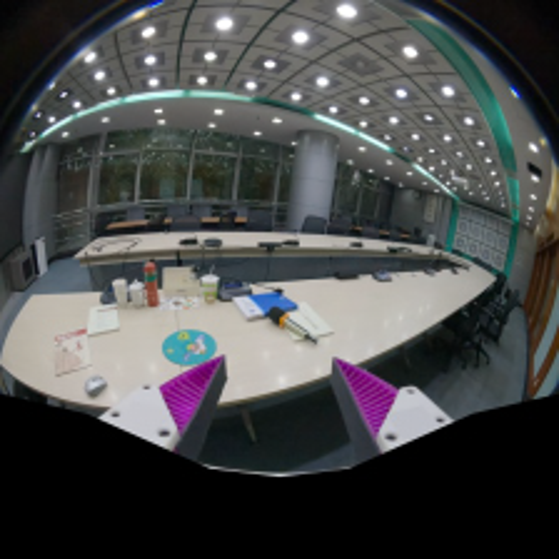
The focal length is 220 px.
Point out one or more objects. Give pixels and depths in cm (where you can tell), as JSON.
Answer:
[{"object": "thick round grey column", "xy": [310, 180], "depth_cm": 436.8}, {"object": "small grey rounded mouse", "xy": [96, 385]}, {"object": "curving teal light strip", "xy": [220, 96]}]

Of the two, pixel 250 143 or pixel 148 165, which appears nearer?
pixel 148 165

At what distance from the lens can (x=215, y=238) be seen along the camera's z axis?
8.314ft

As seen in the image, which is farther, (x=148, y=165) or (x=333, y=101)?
(x=148, y=165)

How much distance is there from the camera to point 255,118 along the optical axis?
3.64m

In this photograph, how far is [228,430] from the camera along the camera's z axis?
1.13 meters

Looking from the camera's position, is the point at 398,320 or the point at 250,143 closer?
the point at 398,320

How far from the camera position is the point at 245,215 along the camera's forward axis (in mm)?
5146

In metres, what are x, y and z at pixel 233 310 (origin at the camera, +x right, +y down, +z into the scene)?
(-0.235, 0.161, 1.081)

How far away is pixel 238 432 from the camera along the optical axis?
1.13 metres

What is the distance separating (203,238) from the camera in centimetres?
250.4

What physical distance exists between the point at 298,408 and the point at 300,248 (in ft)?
5.97

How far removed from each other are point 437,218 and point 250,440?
10.45 meters

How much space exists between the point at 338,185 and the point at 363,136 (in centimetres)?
321.9

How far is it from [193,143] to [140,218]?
238.7 cm

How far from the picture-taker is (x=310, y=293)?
4.620 feet

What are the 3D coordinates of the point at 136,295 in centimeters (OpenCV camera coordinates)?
(-72.4, 8.6, 92.4)

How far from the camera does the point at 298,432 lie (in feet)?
3.87
